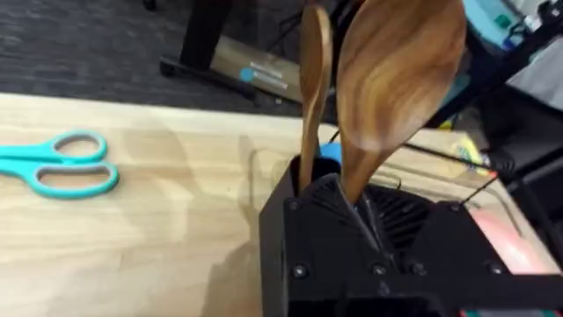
In the comparison between point (x=294, y=64) and point (x=199, y=58), the closer to the camera is point (x=199, y=58).
In camera coordinates, point (x=133, y=113) has a depth of 0.39 m.
Behind point (x=134, y=298), at a greater camera distance, sits point (x=216, y=211), by 0.08 m.
The scene depth at point (x=192, y=62) is 1.63 m.
The distance from the camera to point (x=259, y=18) comes out to 2.34 m.
Taking depth into account, point (x=133, y=113) and point (x=294, y=64) are 1.72 m apart.
